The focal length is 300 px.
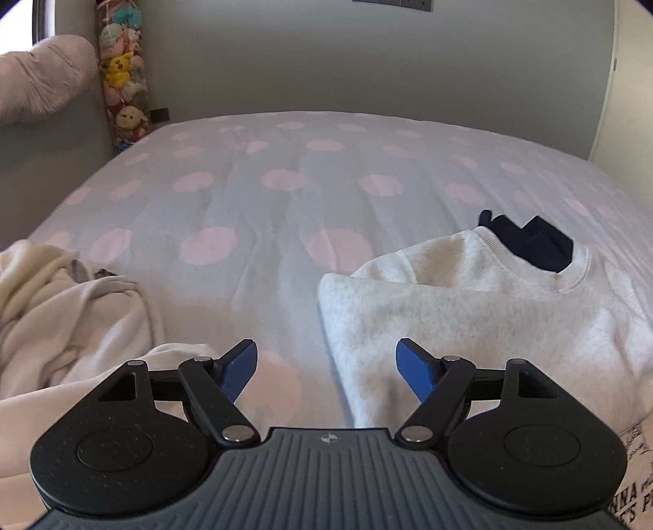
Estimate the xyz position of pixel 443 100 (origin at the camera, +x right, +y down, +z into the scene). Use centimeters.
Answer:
(57.1, -85.3, 124.6)

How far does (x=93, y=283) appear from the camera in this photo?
0.186 metres

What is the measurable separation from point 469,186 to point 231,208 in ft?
1.250

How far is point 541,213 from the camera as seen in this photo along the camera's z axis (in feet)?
1.376

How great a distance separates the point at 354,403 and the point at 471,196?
396 millimetres

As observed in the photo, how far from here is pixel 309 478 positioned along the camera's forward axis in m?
0.048

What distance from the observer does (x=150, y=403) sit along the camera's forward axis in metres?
0.065

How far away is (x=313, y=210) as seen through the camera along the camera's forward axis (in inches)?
14.58

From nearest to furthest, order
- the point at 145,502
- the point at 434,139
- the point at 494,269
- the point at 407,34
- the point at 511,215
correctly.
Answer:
1. the point at 145,502
2. the point at 494,269
3. the point at 511,215
4. the point at 434,139
5. the point at 407,34

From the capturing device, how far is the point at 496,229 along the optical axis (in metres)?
0.333

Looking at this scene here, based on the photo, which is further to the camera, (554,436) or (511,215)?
(511,215)

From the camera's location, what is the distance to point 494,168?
543 mm

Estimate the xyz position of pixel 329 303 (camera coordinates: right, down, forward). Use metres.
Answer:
(0.002, 0.023, 0.230)

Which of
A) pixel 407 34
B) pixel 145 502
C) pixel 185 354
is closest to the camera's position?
pixel 145 502

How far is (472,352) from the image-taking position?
0.208 meters

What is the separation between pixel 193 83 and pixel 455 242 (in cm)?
155.6

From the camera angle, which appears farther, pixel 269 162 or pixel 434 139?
pixel 434 139

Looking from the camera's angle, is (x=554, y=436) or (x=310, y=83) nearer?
(x=554, y=436)

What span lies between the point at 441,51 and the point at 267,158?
1.225 meters

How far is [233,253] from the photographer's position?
30.7cm

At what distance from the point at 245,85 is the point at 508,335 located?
152.1 cm

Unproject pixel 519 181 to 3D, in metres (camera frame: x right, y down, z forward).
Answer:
(0.390, -0.187, 0.510)

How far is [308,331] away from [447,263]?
0.142 meters
